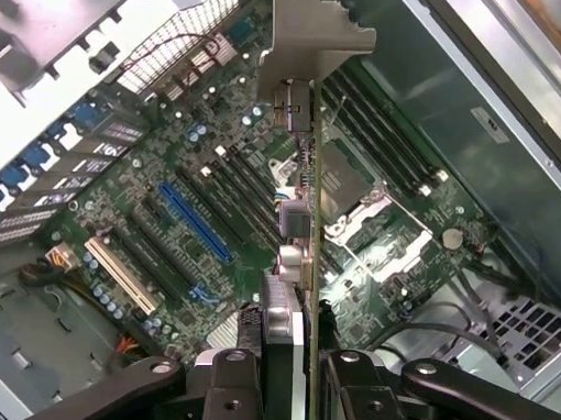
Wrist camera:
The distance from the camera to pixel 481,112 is twenty-seven centimetres.
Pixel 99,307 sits thirty-nine centimetres from the camera.
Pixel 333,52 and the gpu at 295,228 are six centimetres apart.
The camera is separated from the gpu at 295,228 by fourteen centimetres.
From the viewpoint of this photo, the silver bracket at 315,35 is eleven centimetres away.
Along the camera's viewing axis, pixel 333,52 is eleven centimetres out.
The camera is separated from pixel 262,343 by thirteen centimetres.
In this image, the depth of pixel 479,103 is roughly twenty-six centimetres.
